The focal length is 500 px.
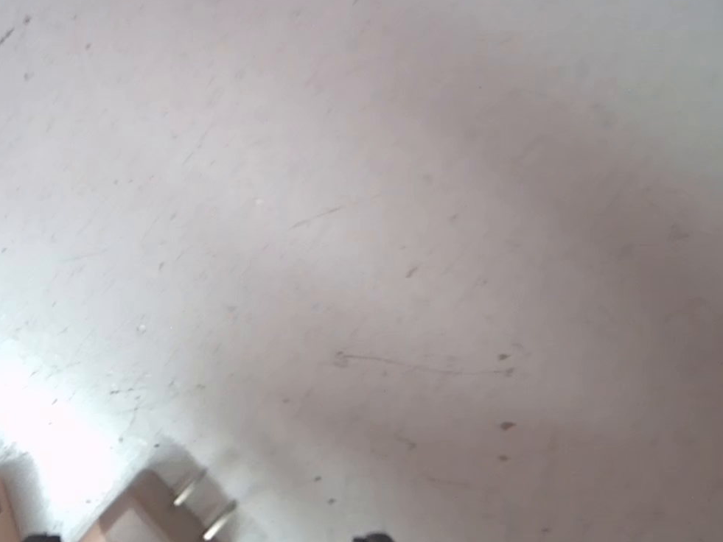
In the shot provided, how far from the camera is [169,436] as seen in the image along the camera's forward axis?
0.504 feet

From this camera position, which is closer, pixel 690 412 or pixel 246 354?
pixel 246 354

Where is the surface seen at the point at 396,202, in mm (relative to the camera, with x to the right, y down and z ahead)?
(9, -21, 178)

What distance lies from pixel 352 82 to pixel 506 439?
4.79 inches

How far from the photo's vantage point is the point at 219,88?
0.556 ft

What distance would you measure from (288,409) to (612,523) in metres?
0.105

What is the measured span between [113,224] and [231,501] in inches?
3.79

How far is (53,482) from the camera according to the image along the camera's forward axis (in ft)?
0.472

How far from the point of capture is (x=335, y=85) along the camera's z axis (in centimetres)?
17.8

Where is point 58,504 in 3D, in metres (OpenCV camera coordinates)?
(-0.100, 0.073, 0.144)

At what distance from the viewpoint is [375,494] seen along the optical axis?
166 mm

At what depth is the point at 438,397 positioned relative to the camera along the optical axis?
0.174 meters

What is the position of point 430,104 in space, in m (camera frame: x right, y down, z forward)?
(0.021, -0.053, 0.184)

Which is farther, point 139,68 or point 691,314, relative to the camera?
point 691,314

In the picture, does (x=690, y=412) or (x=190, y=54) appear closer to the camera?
(x=190, y=54)

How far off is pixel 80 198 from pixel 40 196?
0.58 inches

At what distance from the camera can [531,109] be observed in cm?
19.0

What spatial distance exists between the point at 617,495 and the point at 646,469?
12 mm

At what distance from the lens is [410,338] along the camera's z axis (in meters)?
0.174

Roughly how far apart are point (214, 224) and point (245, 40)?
6.3 cm

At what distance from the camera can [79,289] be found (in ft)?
0.499
